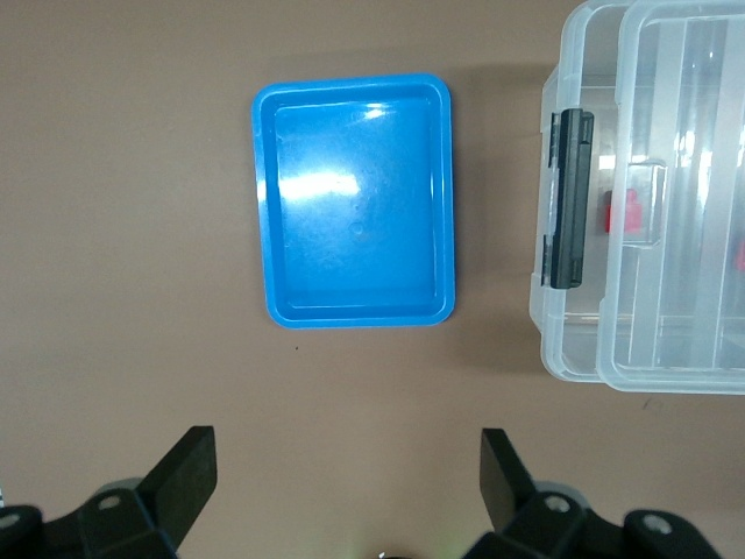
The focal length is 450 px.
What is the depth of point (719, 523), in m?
0.667
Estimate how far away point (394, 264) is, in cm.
64.1
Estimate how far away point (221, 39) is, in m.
0.609
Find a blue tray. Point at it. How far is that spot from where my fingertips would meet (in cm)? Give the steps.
Where the fingertips would meet: at (347, 455), depth: about 16.4 cm
Blue tray: at (354, 199), depth: about 63.0 cm
Ahead = object depth - fingertip depth = 63.0 - 16.4 = 46.6 cm
Right of the fingertips: about -2.0 cm
Down from the fingertips: about -18.0 cm
Distance = sqrt(ahead^2 + right^2 + down^2) = sqrt(46.6^2 + (-2.0)^2 + (-18.0)^2) = 50.0 cm
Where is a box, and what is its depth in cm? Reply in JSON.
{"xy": [652, 338], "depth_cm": 47.5}
